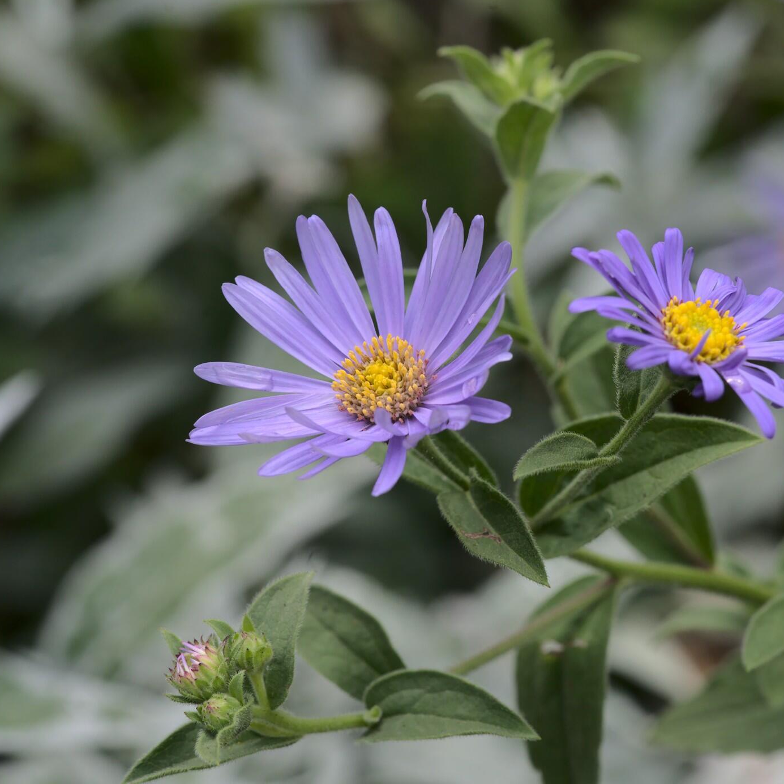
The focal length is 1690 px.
[request] Estimate the camera's range to the plant branch at (680, 575). In centimetres, please. Just the number.
[reply] 22
[request] I'm curious how long the purple aster flower at (365, 352) is. In centimetres, please. Just the number.
[reply] 4
